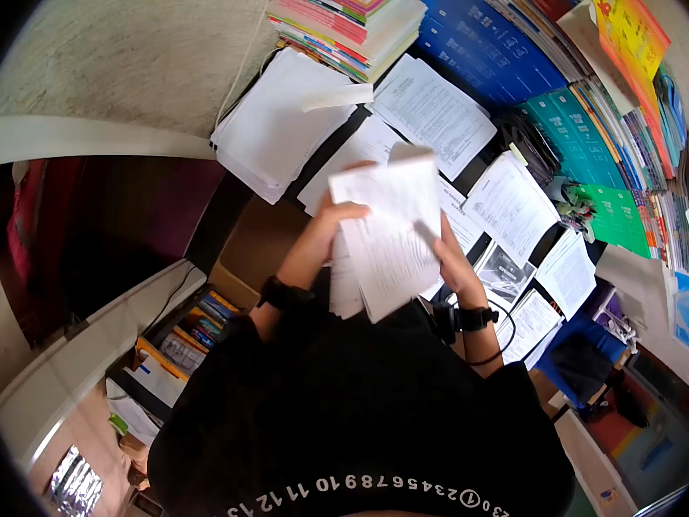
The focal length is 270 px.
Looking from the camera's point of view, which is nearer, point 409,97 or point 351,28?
point 351,28

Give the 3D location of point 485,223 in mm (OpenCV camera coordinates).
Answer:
(396, -96, 664)

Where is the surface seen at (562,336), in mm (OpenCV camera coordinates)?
(1162, 439, 1015)

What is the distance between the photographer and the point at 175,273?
131.9 cm

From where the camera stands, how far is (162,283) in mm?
1193

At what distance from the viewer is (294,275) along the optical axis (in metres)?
0.360

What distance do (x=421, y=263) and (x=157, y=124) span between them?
58.8 cm

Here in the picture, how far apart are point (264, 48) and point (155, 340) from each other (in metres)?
1.163

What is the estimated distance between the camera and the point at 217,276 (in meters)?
1.513

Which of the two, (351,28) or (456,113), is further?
(456,113)

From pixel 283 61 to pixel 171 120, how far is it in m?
0.305

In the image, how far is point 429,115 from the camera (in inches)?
23.20

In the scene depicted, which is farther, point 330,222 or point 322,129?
point 322,129

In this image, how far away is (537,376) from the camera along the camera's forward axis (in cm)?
162.9

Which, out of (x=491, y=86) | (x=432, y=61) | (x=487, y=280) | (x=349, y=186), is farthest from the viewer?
(x=487, y=280)

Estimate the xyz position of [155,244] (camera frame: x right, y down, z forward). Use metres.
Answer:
(-1.106, -0.073, 1.248)

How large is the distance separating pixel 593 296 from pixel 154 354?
2251mm

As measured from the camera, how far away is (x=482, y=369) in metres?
0.361

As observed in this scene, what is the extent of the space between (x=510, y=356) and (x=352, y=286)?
831mm

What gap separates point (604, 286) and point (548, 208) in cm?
111.3

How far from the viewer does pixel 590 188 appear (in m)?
0.469

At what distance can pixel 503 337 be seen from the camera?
2.528 feet

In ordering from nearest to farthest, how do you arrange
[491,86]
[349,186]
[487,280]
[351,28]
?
[349,186] → [351,28] → [491,86] → [487,280]
